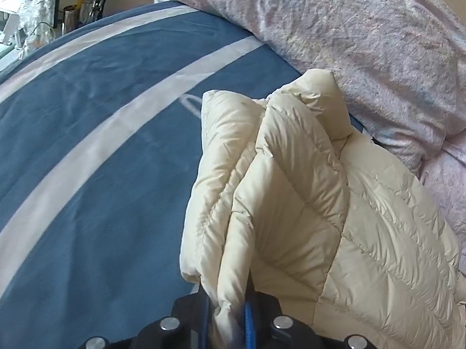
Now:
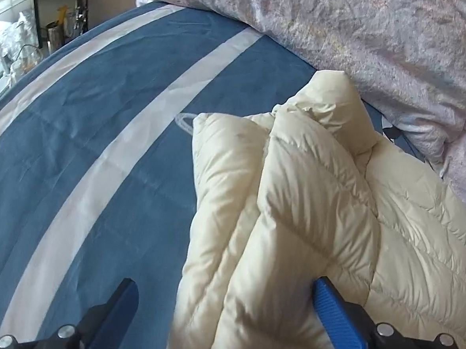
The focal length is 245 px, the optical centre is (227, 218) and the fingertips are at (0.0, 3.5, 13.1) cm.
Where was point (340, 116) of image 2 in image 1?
[323, 104]
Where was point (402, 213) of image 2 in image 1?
[371, 189]
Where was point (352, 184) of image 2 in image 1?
[327, 153]
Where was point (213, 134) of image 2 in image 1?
[222, 100]
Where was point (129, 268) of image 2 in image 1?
[123, 208]
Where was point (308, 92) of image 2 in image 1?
[300, 82]
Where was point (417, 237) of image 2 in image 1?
[383, 208]
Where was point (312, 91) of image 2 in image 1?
[303, 82]
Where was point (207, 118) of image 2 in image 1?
[215, 93]
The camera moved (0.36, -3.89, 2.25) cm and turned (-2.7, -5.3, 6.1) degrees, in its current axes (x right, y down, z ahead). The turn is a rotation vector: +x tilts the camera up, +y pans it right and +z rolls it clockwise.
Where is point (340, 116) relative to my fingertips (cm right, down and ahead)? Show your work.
In image 1: (323, 104)
Lens distortion: too large to triangulate
Estimated depth ~ 15.2 cm
Right of the camera ~ 8.2 cm
Down from the camera ~ -7.4 cm
Offset = (right, down, depth) - fingertips = (8.2, -7.4, 15.2) - (0.0, 3.5, 13.1) = (8.2, -10.9, 2.1) cm
Between the fingers? no
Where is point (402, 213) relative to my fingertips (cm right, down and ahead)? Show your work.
In image 1: (371, 189)
Lens distortion: too large to triangulate
Estimated depth ~ 15.4 cm
Right of the camera ~ 13.6 cm
Down from the camera ~ -0.4 cm
Offset = (right, down, depth) - fingertips = (13.6, -0.4, 15.4) - (0.0, 3.5, 13.1) = (13.6, -3.9, 2.3) cm
Between the fingers? no
